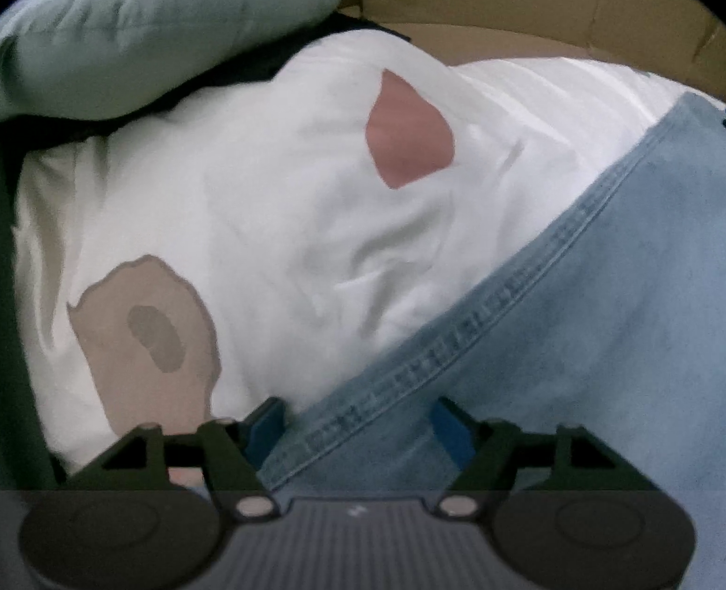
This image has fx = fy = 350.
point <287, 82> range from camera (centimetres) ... 14
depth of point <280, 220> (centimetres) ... 13
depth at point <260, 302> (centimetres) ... 13
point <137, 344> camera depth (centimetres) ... 13
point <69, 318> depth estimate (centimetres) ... 12
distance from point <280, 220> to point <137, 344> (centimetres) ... 8
